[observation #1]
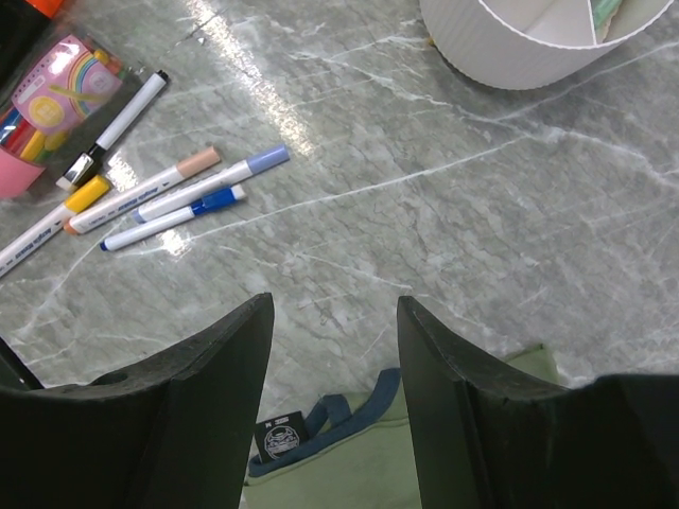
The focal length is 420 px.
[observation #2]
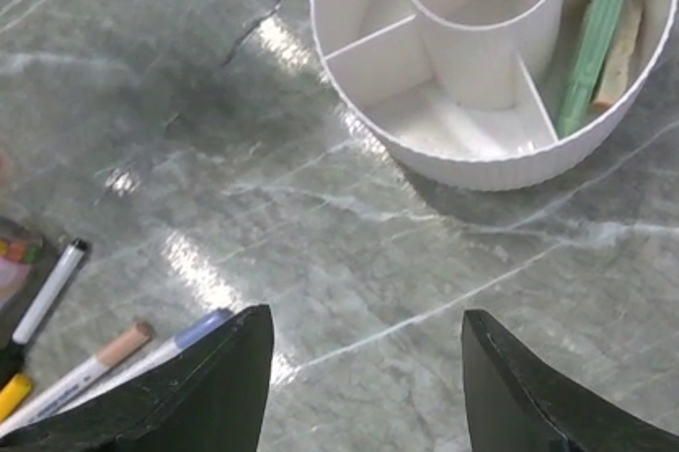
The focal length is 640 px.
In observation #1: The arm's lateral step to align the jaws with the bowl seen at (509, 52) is 10.2 centimeters right.
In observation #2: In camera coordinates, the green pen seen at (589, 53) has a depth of 28.8 centimeters.
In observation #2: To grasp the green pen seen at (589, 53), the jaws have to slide right.
